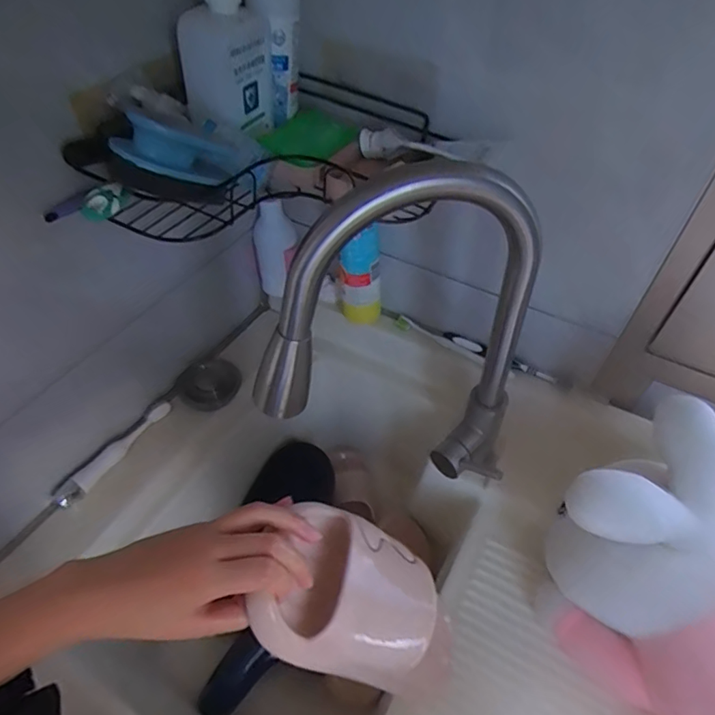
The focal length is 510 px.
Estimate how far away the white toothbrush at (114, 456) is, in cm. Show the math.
Edges: (55, 503), (170, 403)
True size parallel to the image plane ≈ 19.1 cm
Size in pixels = sqrt((170 - 55)^2 + (503 - 403)^2) = 152 px
Distance = focal length * true size / size in pixels = 510 * 19.1 / 152 = 64.1 cm
